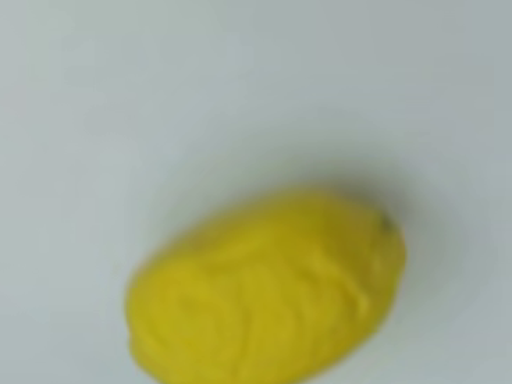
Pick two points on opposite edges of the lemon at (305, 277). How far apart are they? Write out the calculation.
Real size ≈ 8.5 cm
Edges: (132, 355), (401, 234)
Size in the image = √((401 - 132)² + (355 - 234)²) = 295 px
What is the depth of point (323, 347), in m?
0.22
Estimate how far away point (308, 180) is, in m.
0.27
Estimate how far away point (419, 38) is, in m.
0.25
